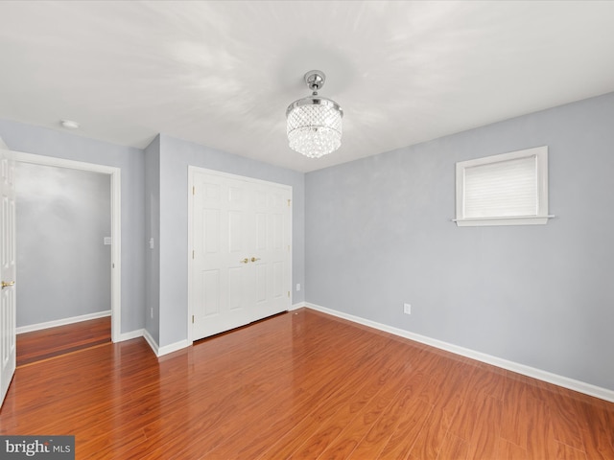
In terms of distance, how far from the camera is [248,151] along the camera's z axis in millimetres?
3381

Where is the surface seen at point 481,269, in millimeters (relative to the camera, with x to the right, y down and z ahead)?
(1831, 419, 2617)

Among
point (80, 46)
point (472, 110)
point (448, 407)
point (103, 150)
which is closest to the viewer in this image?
point (80, 46)

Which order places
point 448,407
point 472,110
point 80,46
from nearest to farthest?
point 80,46 → point 448,407 → point 472,110

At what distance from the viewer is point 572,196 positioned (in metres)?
2.15

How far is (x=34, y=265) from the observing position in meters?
3.40

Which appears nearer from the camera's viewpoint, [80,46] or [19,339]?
[80,46]

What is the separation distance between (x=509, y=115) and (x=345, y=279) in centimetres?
274

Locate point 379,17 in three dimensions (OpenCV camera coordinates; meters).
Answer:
(0.37, -1.10, 1.28)

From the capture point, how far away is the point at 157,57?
157 cm

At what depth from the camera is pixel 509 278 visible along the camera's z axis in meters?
2.45

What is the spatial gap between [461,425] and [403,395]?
0.43 metres

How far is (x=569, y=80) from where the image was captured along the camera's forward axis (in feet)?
6.06

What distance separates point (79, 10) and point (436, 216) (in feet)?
10.8

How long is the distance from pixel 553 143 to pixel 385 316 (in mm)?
2553

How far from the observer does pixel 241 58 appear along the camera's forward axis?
159cm

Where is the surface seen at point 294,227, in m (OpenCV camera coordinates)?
(-0.23, -0.04, 4.39)

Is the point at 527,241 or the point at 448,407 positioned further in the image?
the point at 527,241

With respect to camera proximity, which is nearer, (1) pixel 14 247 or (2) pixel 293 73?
(2) pixel 293 73

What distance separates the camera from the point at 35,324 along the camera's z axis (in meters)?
3.34

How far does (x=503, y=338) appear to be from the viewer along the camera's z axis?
247 centimetres

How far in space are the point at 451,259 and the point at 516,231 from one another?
65cm

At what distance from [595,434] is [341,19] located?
305 cm
